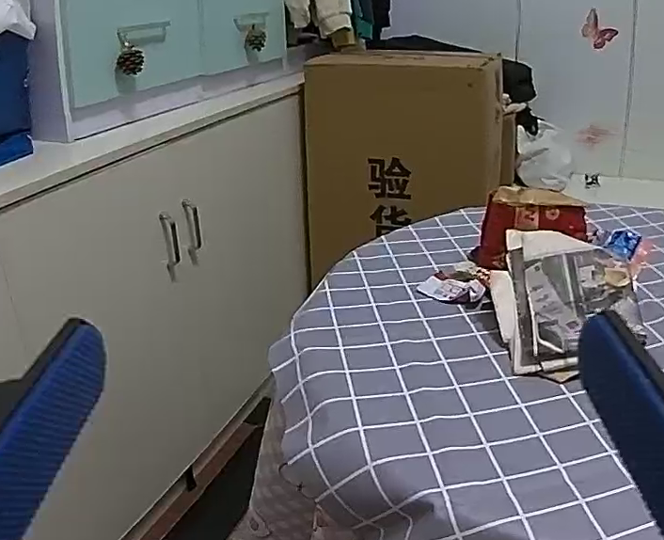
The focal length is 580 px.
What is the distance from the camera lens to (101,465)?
0.91 metres

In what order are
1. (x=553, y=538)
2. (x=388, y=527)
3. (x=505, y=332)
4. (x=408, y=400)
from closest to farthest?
(x=553, y=538)
(x=388, y=527)
(x=408, y=400)
(x=505, y=332)

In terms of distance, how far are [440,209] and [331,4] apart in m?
0.61

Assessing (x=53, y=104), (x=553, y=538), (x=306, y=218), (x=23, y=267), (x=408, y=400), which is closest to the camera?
(x=553, y=538)

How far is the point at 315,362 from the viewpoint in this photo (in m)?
0.46

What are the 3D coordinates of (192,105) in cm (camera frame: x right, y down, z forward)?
(-29.0, -33.1, 113.3)

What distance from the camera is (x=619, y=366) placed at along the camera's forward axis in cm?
9.5

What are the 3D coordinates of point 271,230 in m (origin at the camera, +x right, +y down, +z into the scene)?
(-0.142, -0.091, 1.357)

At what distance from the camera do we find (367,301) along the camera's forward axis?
0.55 metres

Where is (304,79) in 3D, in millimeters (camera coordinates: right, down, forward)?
(-67, -454, 1331)

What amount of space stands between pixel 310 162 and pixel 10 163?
30.89 inches

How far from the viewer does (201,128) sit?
3.392 feet

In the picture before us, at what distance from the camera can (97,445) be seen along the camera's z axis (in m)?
0.90

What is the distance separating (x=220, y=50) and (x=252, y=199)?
34.1 cm

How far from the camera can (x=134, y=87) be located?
38.53 inches

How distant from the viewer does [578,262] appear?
46.6 centimetres

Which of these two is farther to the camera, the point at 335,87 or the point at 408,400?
the point at 335,87

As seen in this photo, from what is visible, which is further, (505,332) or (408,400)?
(505,332)

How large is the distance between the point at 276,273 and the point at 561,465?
112.4 cm

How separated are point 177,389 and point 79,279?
14.47 inches

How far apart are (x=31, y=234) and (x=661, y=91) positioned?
184.0cm

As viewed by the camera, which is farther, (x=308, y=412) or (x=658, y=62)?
(x=658, y=62)

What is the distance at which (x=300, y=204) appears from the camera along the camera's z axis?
1.48m
